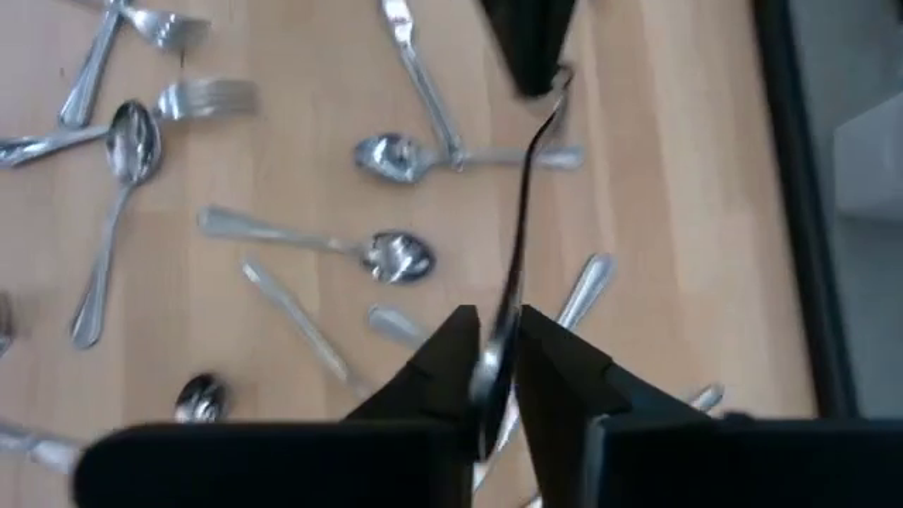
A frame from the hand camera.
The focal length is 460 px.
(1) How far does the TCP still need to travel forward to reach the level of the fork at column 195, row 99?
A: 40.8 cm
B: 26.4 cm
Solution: B: 26.4 cm
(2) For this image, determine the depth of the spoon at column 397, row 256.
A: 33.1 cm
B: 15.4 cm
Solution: A: 33.1 cm
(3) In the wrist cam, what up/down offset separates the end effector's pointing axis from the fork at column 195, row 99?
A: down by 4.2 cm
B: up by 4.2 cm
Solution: B: up by 4.2 cm
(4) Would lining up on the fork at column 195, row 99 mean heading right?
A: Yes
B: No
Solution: B: No
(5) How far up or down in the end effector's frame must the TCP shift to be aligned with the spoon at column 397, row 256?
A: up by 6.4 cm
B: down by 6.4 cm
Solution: B: down by 6.4 cm
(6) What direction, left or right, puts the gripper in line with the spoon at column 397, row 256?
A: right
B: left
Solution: B: left
